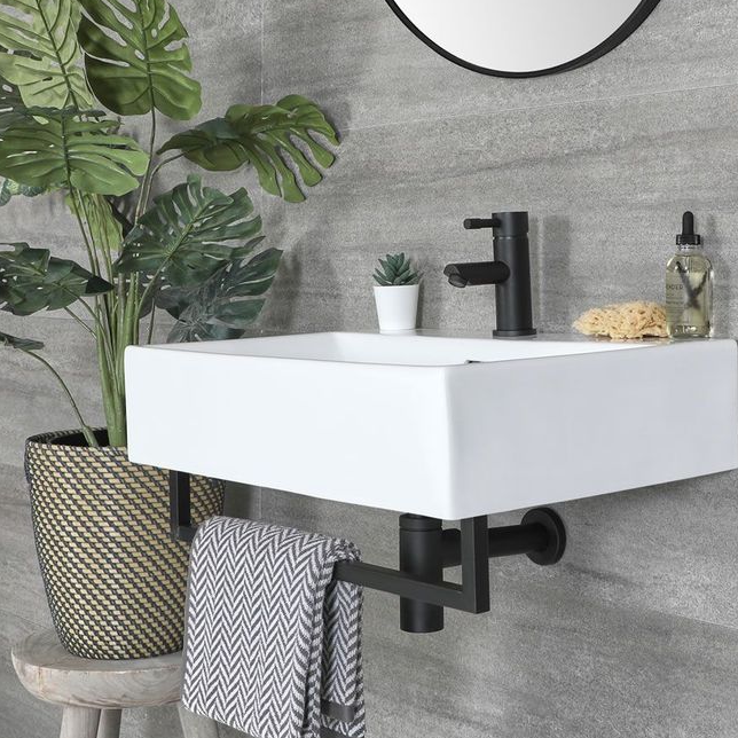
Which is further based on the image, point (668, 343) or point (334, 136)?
point (334, 136)

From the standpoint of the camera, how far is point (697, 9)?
137cm

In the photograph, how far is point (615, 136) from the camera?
1.45 metres

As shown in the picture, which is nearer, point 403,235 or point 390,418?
point 390,418

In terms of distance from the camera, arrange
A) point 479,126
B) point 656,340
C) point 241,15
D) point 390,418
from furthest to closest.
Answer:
point 241,15 > point 479,126 > point 656,340 > point 390,418

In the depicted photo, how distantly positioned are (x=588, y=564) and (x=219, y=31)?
3.74 feet

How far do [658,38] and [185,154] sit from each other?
2.65 ft

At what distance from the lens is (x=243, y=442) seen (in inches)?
50.6

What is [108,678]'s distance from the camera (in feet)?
5.83

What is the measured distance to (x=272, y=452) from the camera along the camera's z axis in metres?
1.25

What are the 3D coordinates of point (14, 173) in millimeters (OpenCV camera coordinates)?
(-501, -276, 1641)

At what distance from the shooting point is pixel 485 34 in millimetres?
1578

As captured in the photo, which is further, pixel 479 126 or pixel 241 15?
pixel 241 15

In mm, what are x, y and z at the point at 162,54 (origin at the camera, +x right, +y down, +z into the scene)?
(-317, -483, 1780)

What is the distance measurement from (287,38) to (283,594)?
0.97m

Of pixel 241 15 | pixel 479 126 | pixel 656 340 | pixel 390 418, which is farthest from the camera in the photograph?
pixel 241 15

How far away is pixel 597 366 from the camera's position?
116 centimetres

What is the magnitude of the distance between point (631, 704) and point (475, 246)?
2.13 ft

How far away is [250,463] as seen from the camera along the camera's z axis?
1279mm

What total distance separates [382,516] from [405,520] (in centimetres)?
52

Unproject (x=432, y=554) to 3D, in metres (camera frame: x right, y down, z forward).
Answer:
(0.07, 0.21, 1.28)

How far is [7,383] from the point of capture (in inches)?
103

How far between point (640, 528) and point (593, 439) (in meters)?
0.34
